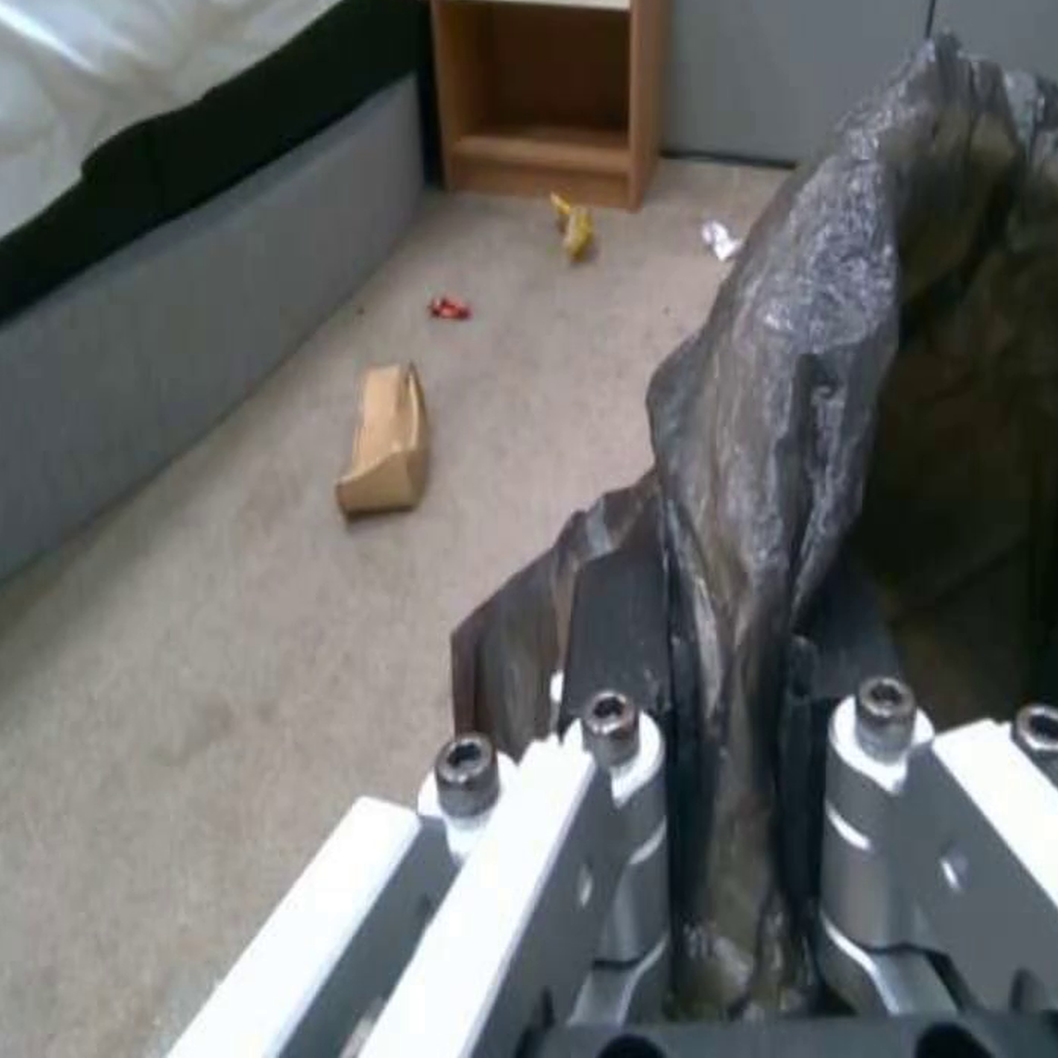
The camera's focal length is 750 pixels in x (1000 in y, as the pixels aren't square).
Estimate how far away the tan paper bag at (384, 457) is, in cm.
88.5
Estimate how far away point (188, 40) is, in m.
0.779
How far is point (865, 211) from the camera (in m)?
0.134
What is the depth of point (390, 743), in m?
0.633
